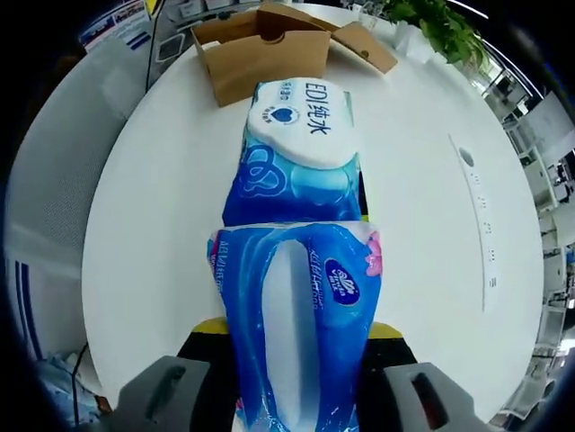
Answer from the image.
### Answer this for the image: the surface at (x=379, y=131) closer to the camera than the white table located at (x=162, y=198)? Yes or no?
No.

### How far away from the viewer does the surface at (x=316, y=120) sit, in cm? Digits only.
10.8

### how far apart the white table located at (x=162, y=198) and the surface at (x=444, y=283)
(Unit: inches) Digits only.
12.5

